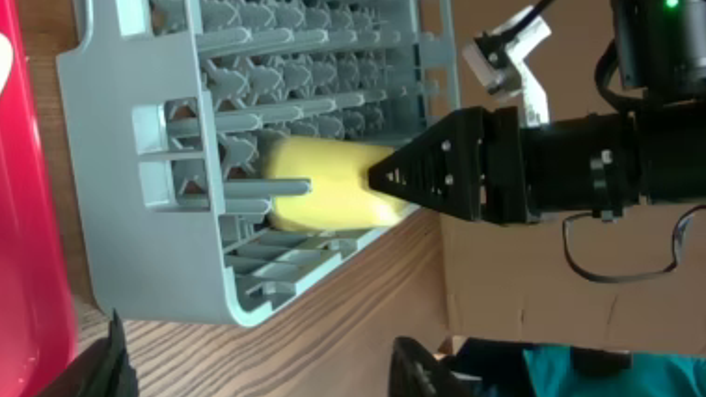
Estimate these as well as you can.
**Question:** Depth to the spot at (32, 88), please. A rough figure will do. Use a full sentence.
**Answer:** Looking through the camera, the spot at (32, 88) is about 32 cm away.

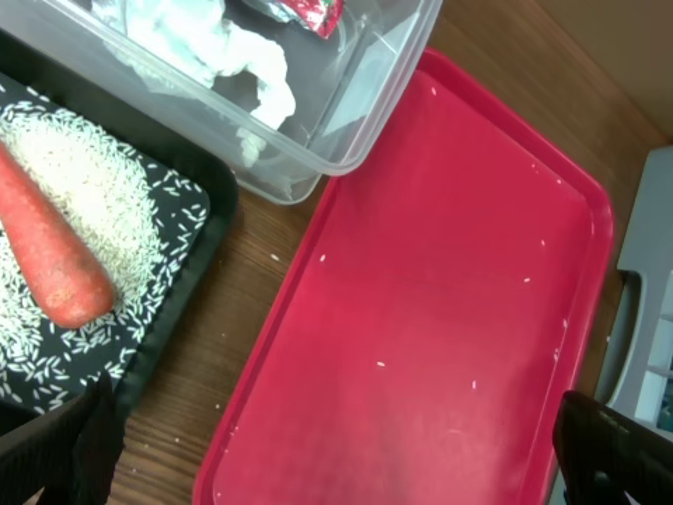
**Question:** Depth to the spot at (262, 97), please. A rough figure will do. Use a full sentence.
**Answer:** Looking through the camera, the spot at (262, 97) is about 30 cm away.

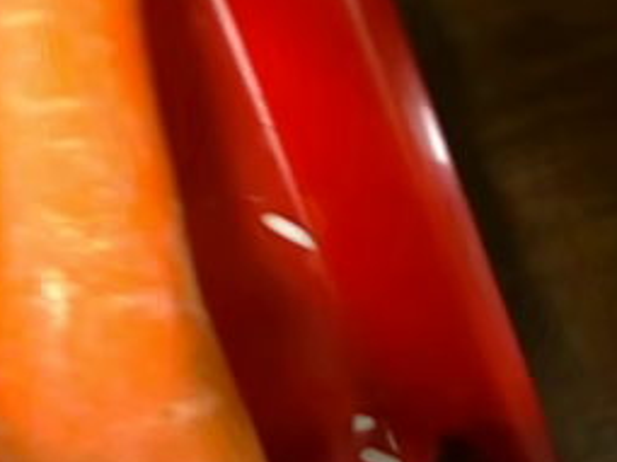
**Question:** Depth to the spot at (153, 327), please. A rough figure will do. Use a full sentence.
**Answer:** Looking through the camera, the spot at (153, 327) is about 8 cm away.

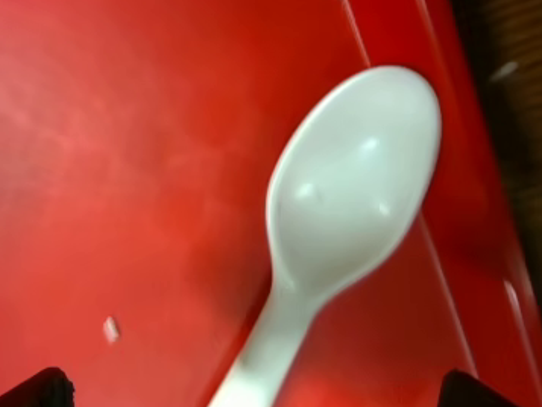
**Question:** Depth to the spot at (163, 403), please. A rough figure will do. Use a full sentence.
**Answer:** Looking through the camera, the spot at (163, 403) is about 14 cm away.

